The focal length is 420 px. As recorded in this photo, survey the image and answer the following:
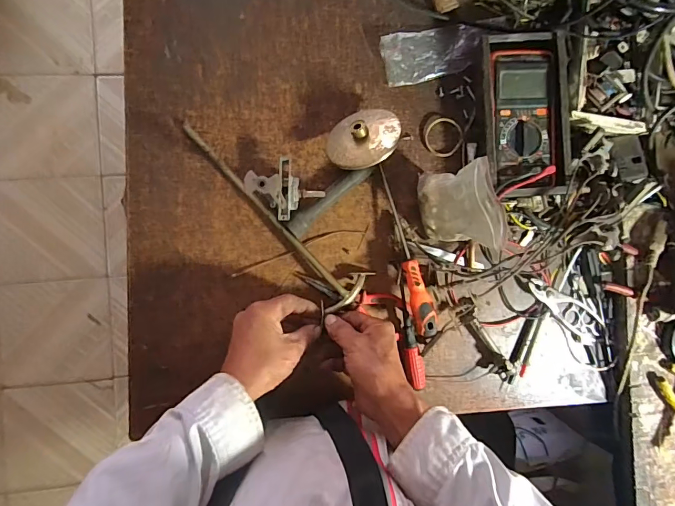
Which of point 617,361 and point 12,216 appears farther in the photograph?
point 12,216

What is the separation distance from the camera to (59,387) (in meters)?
1.29

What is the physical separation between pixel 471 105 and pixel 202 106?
0.35 m

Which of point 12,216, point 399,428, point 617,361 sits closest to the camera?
point 399,428

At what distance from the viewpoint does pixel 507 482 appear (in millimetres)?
373

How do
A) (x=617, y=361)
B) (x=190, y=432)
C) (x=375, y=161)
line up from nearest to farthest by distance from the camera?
1. (x=190, y=432)
2. (x=375, y=161)
3. (x=617, y=361)

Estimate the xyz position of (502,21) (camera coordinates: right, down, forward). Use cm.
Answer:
(22.5, -31.5, 53.2)

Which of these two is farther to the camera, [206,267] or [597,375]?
[597,375]

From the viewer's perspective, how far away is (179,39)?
49.9 centimetres

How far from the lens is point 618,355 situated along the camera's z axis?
0.57 m

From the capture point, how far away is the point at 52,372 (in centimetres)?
128.5

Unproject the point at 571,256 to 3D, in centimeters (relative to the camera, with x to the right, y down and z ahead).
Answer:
(33.3, 0.4, 57.0)

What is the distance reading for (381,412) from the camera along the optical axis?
436 mm

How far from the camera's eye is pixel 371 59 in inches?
20.71

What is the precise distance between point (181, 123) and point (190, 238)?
0.14 m

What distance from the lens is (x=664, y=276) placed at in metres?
0.56

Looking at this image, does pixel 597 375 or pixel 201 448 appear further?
pixel 597 375

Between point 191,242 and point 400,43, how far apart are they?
0.36m

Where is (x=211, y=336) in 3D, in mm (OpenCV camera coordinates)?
(-154, 102, 545)

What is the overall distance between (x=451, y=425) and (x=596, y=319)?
0.33m

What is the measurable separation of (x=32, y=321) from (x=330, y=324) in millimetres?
1148

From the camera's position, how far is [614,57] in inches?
19.91

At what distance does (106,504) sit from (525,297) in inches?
20.06
